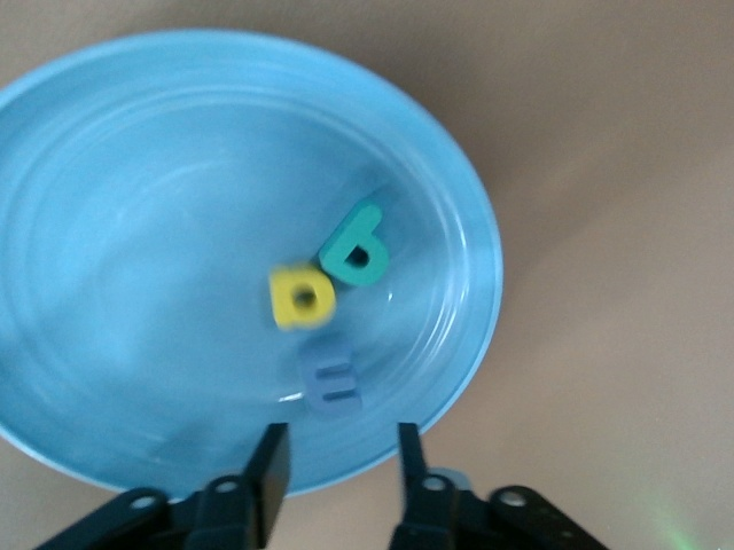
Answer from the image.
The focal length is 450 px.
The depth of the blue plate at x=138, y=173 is 15 cm.
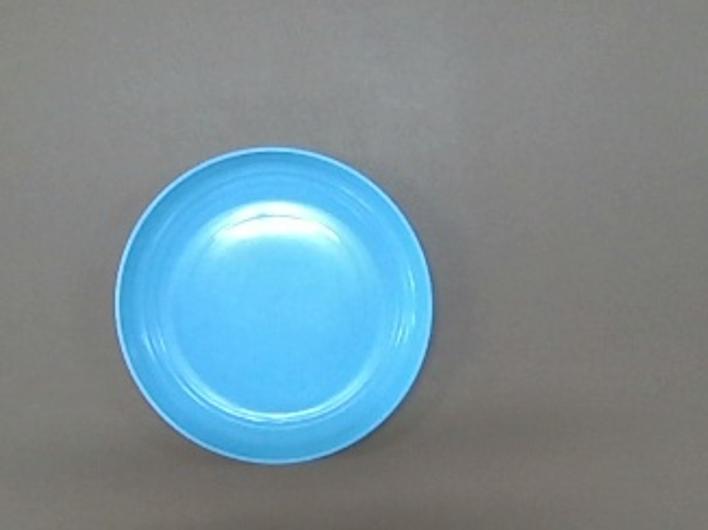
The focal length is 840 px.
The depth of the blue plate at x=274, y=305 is 54 cm.
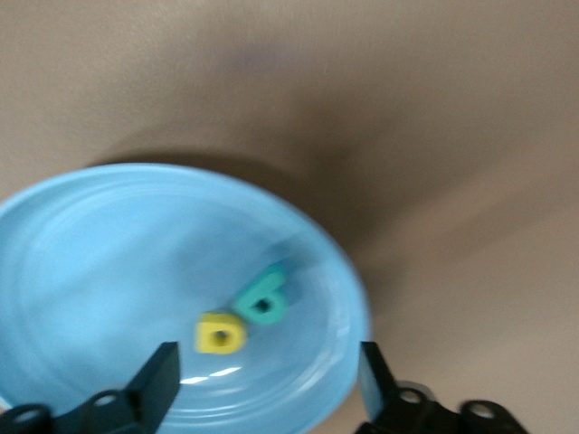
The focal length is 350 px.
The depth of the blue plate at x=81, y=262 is 18 cm.
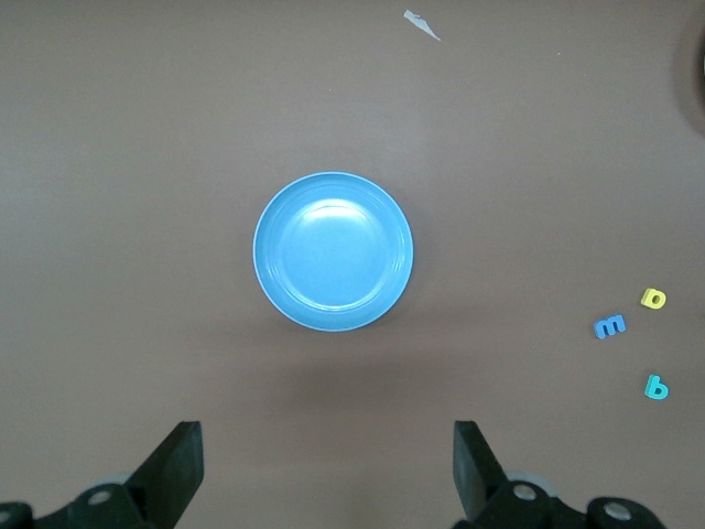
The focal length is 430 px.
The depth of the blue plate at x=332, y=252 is 55 cm.
